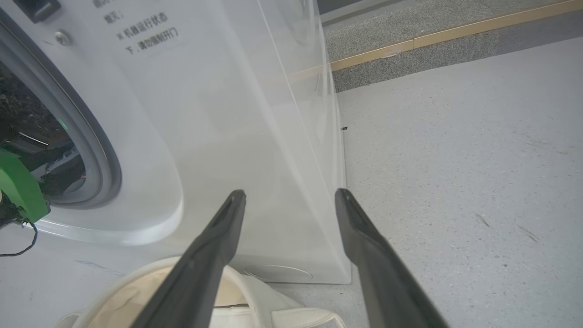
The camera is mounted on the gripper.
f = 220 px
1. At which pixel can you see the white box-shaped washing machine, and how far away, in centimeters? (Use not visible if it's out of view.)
218,114, 14 centimetres
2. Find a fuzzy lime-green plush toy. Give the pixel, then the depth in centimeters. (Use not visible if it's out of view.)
not visible
